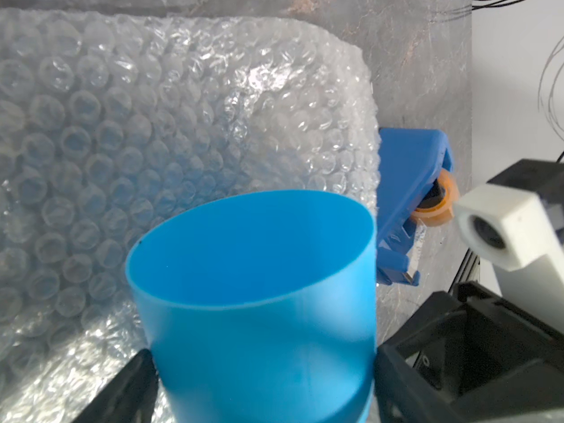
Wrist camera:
The arm's lateral step to align the jaws with the blue tape dispenser located at (412, 190) is 11cm right.
The picture puts the blue tape dispenser located at (412, 190) at a depth of 22cm.
